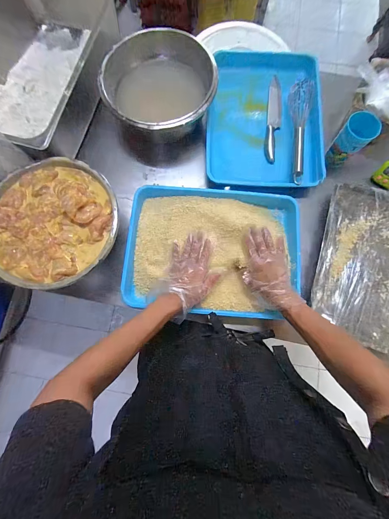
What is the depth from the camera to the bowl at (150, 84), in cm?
62.3
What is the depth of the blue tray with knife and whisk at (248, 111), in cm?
64.5
